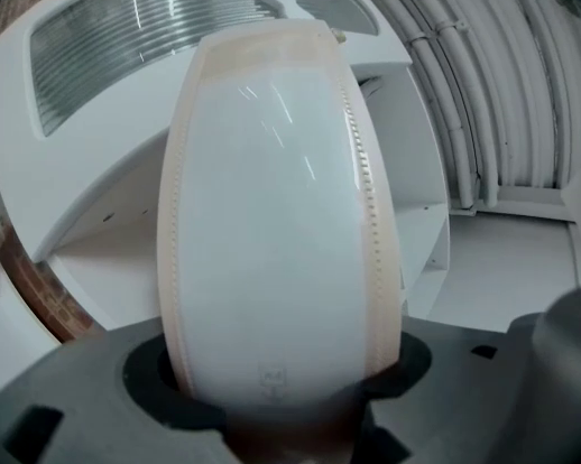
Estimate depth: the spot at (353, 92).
I'd estimate 2.9 inches.
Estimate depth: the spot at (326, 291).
I'd estimate 2.5 inches.
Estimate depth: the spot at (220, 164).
I'd estimate 2.8 inches.
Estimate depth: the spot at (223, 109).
I'd estimate 2.9 inches.
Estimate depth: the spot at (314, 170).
I'd estimate 2.7 inches.
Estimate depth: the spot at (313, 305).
I'd estimate 2.5 inches.
